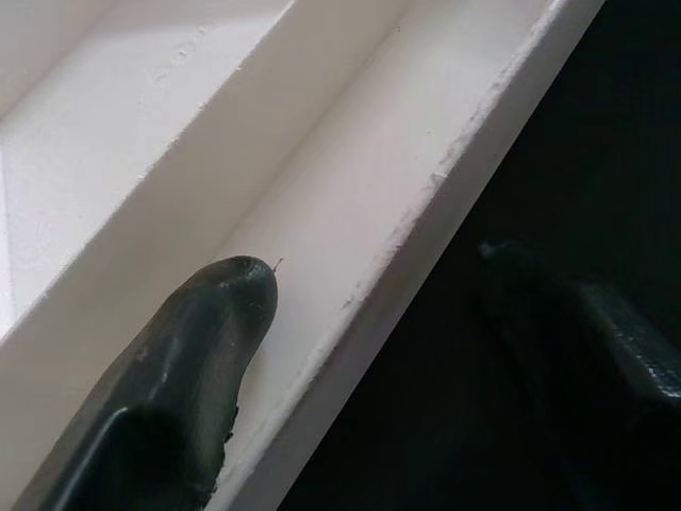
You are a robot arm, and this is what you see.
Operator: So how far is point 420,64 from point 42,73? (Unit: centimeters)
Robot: 18.8 centimeters
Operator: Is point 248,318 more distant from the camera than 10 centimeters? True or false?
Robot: False
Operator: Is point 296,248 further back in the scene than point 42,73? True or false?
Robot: False
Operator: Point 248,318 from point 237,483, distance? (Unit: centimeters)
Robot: 2.7 centimeters
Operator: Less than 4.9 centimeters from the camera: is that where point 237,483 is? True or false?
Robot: False
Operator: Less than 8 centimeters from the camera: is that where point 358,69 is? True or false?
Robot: False
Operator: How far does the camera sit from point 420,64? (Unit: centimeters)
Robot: 13.4 centimeters
